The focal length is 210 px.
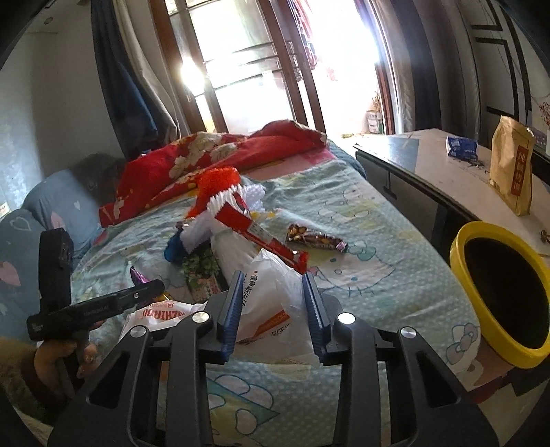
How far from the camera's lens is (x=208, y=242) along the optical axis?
20.8cm

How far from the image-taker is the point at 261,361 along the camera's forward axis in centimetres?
15.3

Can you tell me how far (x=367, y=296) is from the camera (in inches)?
6.91

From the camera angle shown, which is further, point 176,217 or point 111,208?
point 111,208

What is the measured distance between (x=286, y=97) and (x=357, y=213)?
5.222 feet

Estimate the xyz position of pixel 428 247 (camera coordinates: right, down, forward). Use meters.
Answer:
(0.182, 0.025, 0.198)

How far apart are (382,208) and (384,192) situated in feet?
2.306

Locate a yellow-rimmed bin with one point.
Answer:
[498,292]

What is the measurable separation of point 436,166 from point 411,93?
111.9 cm

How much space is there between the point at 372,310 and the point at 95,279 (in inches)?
20.72

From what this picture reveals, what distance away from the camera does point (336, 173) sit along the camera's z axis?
1.325 feet

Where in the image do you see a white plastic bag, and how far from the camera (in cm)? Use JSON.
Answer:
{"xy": [271, 292], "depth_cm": 9.6}

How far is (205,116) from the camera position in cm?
149.3

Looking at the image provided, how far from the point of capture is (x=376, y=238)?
23.4 centimetres

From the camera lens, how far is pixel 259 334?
9.7cm

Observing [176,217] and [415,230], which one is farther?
[176,217]

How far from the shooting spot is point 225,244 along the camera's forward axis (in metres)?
0.209

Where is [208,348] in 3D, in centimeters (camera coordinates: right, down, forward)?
(-2.2, 4.2, 6.2)

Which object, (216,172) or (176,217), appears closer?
(216,172)
